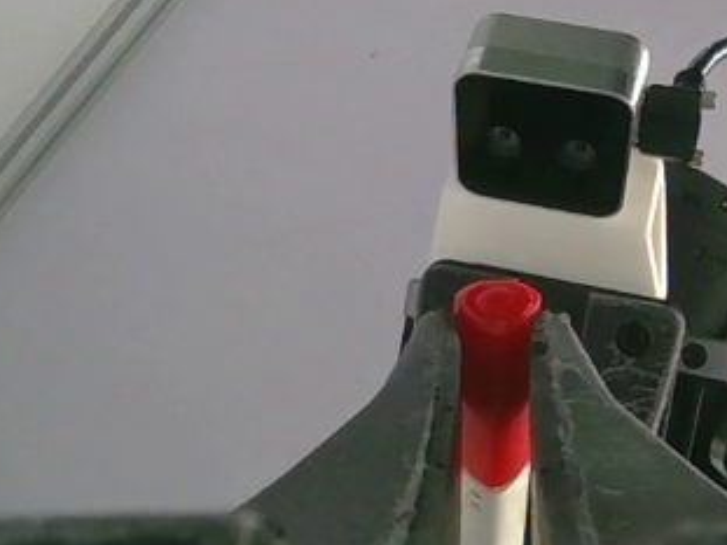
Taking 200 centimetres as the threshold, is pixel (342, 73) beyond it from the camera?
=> nope
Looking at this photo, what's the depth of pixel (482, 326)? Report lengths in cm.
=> 13.9
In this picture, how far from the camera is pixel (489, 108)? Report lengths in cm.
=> 22.6
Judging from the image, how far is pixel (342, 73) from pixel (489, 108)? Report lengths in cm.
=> 64.1
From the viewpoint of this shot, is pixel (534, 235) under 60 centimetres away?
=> yep
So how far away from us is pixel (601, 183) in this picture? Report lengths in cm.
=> 23.0
